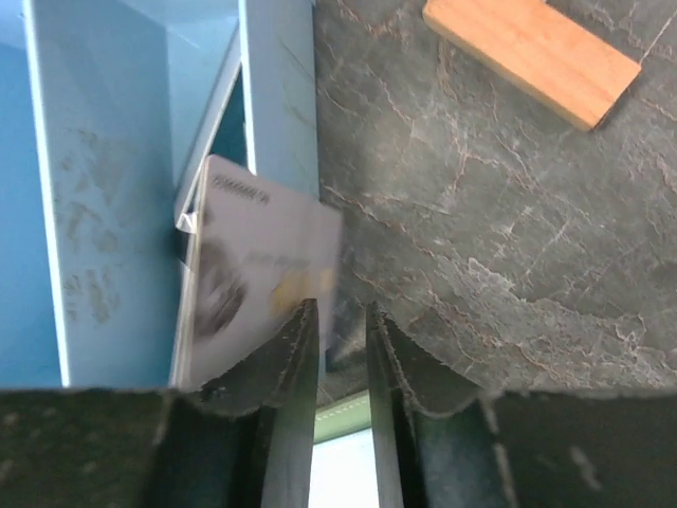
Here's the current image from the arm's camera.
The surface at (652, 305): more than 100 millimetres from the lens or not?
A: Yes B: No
A
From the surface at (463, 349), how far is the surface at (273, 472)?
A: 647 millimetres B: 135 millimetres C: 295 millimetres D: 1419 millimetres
B
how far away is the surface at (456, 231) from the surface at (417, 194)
22 millimetres
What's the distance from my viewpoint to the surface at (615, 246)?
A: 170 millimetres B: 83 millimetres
A
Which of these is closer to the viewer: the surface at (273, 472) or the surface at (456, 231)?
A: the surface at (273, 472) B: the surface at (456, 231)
A
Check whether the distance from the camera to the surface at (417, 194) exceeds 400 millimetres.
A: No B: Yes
A
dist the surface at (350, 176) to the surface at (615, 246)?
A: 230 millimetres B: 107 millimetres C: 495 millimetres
B
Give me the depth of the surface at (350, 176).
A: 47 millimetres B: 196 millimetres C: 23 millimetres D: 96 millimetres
B
